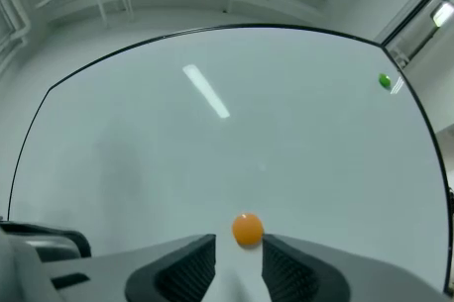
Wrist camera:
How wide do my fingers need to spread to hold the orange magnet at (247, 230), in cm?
roughly 3.0 cm

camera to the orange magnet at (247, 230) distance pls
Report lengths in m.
roughly 0.137 m

